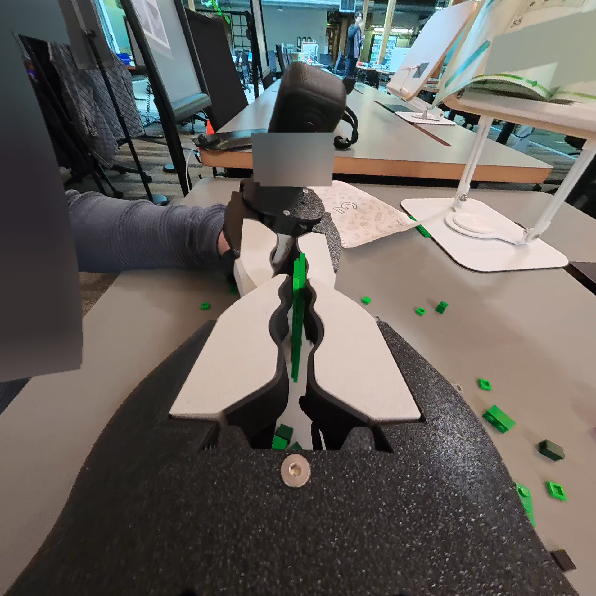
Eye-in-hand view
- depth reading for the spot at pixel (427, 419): 63mm
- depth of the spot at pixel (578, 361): 236mm
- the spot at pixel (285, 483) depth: 48mm
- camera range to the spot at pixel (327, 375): 73mm
